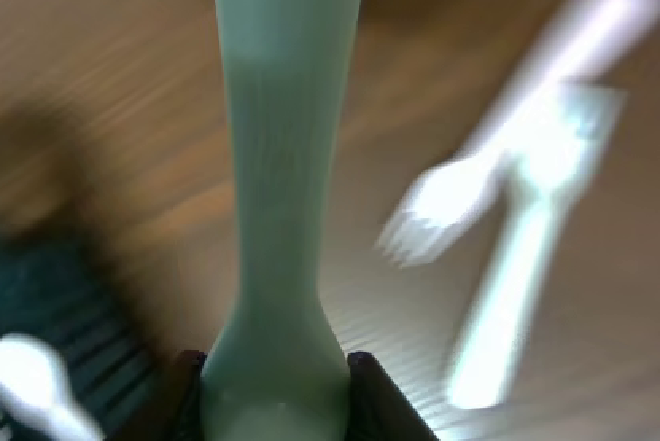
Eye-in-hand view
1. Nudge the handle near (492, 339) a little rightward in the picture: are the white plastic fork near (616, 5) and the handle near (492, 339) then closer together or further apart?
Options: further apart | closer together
closer together
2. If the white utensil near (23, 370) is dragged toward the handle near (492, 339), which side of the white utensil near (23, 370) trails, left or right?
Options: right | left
left
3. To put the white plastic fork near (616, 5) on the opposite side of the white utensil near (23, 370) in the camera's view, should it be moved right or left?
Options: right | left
left
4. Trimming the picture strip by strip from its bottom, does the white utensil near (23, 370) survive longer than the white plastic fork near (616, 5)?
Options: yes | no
no
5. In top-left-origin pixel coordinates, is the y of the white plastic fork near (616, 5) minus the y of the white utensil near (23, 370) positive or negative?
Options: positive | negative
negative
